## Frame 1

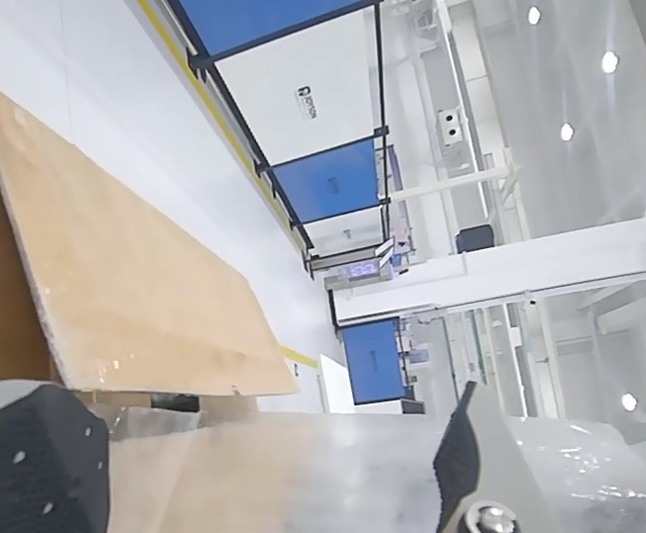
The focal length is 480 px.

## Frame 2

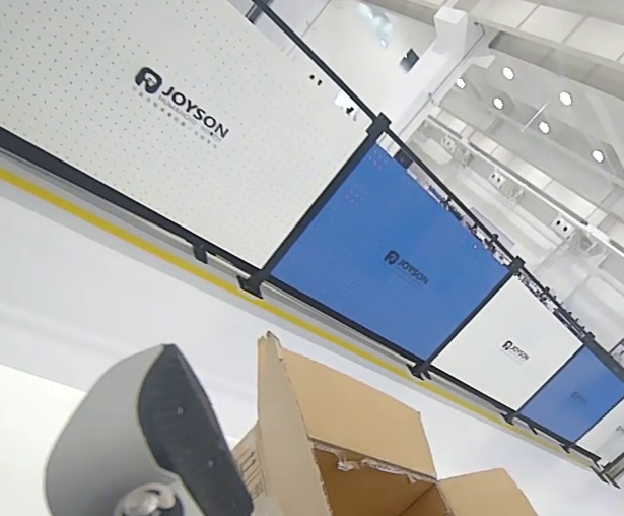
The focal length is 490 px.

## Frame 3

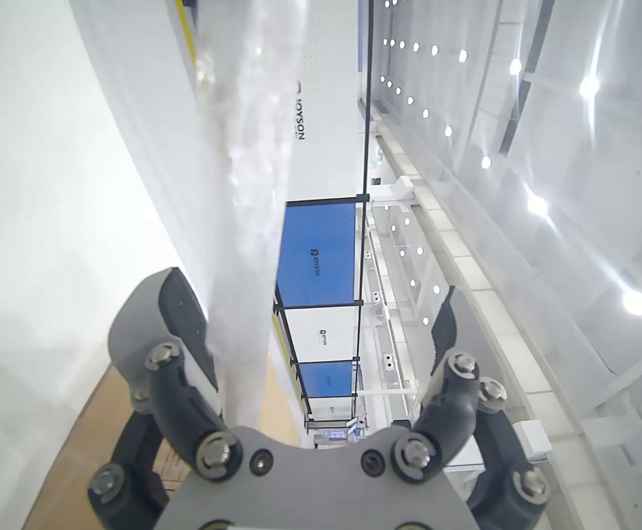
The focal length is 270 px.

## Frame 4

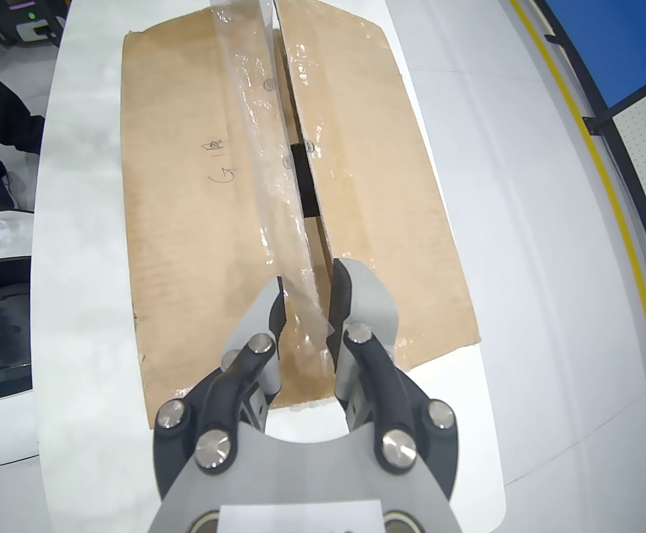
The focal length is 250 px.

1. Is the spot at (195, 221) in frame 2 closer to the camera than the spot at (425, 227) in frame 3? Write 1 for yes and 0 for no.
1
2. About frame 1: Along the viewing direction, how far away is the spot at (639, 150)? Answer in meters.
8.12
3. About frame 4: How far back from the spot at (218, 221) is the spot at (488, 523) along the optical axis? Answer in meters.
0.16
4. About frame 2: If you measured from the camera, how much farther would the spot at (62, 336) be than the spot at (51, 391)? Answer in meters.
1.10
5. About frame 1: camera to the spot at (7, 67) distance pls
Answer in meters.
1.34
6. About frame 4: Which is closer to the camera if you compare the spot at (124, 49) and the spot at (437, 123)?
spot at (124, 49)
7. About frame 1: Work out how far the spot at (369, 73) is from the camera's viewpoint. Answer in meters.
3.70
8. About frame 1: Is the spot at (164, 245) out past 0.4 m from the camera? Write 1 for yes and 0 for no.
0
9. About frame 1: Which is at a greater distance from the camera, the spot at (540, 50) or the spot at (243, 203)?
spot at (540, 50)
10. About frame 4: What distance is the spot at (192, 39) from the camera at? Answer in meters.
0.18
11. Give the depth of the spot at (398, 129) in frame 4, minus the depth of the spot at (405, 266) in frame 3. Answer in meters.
-11.27
